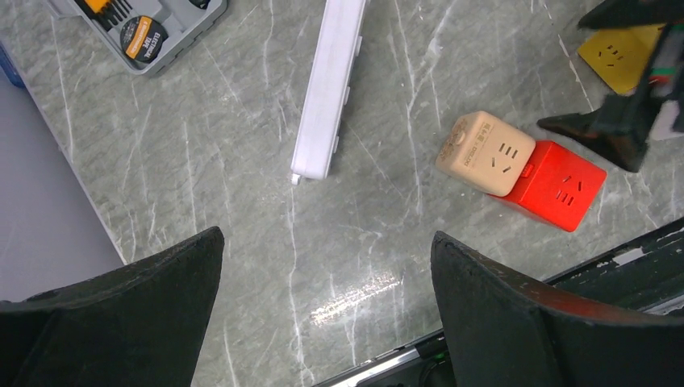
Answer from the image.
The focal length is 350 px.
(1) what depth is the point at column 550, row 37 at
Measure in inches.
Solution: Roughly 13.3 inches.
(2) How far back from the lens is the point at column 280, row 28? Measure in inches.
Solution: Roughly 13.7 inches.
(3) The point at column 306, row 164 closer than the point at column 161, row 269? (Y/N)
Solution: N.
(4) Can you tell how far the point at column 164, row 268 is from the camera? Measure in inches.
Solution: Roughly 3.9 inches.
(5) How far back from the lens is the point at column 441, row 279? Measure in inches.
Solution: Roughly 5.2 inches.
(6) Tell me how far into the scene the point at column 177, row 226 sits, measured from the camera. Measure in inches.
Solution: Roughly 14.6 inches.
